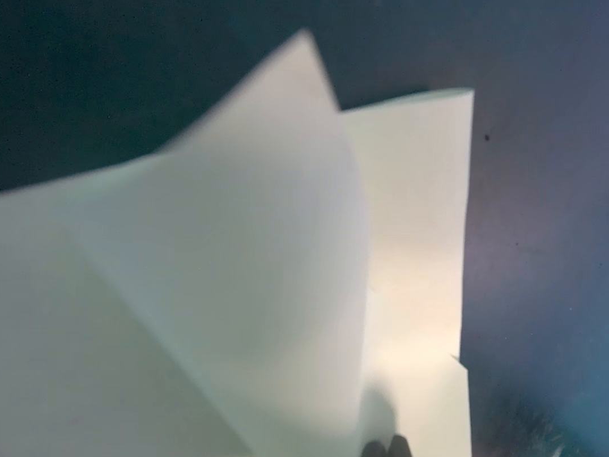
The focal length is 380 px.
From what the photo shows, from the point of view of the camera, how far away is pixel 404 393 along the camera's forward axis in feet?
0.30

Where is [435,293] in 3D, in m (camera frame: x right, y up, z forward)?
(0.031, -0.015, 0.085)

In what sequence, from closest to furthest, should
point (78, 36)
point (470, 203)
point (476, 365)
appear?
point (78, 36)
point (470, 203)
point (476, 365)

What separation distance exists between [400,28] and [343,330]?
53 millimetres

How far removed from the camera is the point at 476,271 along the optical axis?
9.0cm

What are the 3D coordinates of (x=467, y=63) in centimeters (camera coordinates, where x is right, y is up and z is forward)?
(3.1, 3.0, 6.7)

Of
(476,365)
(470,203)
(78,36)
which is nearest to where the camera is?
(78,36)

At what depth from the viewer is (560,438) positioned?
16.8cm

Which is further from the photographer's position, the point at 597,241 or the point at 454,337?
the point at 597,241

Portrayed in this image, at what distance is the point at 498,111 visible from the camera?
0.07 m

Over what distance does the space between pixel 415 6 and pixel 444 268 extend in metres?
0.05

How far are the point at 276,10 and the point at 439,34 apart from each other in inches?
1.16

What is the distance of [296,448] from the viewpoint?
0.08 metres

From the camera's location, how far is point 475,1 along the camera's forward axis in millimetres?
63

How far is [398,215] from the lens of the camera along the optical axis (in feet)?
0.24

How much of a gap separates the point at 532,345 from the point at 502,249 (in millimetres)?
49

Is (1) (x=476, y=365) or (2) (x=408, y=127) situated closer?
(2) (x=408, y=127)

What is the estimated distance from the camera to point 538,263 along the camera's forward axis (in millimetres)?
103

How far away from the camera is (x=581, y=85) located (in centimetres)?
8.3

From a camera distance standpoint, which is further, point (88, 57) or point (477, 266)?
point (477, 266)

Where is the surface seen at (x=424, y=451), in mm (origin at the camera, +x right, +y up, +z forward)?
(35, -60, 105)

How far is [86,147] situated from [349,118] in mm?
35

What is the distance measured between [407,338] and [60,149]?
70mm
